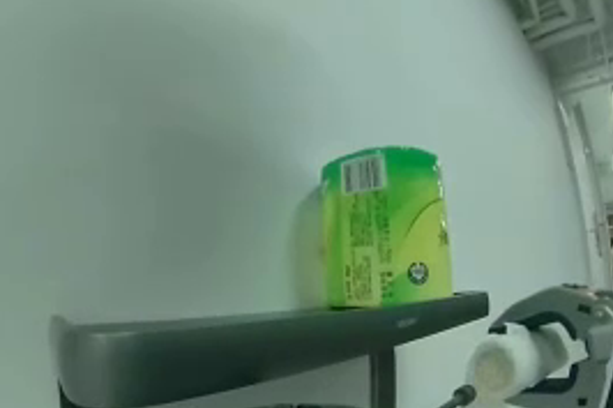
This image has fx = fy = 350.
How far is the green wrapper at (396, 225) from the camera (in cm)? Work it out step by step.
Real size ≈ 8.6 cm
Endpoints: (318, 234), (446, 220)
Size in pixels = √((446 - 318)² + (234 - 220)²) = 129 px
Depth = focal length × real size / size in pixels = 350 × 8.6 / 129 = 23.3 cm
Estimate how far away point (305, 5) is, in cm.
30.5
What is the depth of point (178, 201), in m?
0.196
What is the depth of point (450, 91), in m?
0.525
